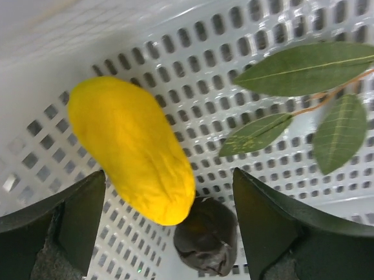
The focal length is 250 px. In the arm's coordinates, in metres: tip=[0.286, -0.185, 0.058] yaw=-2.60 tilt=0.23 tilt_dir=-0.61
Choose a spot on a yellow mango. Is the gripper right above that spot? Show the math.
Yellow mango: at (132, 150)
Spot straight below the gripper: (169, 169)
Offset right in the picture ~ -0.018 m
Offset up in the picture ~ 0.022 m
Picture right, in the arm's axes = (cos(yaw), sin(yaw)) = (cos(-2.60), sin(-2.60)) = (-0.857, -0.516)
Picture up, in the arm's axes = (-sin(yaw), cos(yaw)) = (0.516, -0.857)
Move = offset right * picture right + offset up * picture up = -0.018 * (-0.857, -0.516) + 0.022 * (0.516, -0.857) = (0.027, -0.010) m
Goal = tip + move = (0.286, -0.185) + (0.027, -0.010) = (0.313, -0.195) m
Length of the move = sqrt(0.027**2 + (-0.010)**2) = 0.029 m
Lined up (within 0.02 m)? 0.029 >= 0.02, so no
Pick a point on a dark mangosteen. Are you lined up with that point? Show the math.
Dark mangosteen: at (207, 237)
Spot straight below the gripper: (169, 169)
Offset right in the picture ~ 0.028 m
Offset up in the picture ~ -0.064 m
Picture right, in the arm's axes = (cos(yaw), sin(yaw)) = (cos(-2.60), sin(-2.60)) = (-0.857, -0.516)
Picture up, in the arm's axes = (-sin(yaw), cos(yaw)) = (0.516, -0.857)
Move = offset right * picture right + offset up * picture up = 0.028 * (-0.857, -0.516) + (-0.064) * (0.516, -0.857) = (-0.057, 0.040) m
Goal = tip + move = (0.286, -0.185) + (-0.057, 0.040) = (0.229, -0.145) m
Length of the move = sqrt((-0.057)**2 + 0.040**2) = 0.070 m
Lined up (within 0.02 m)? 0.070 >= 0.02, so no
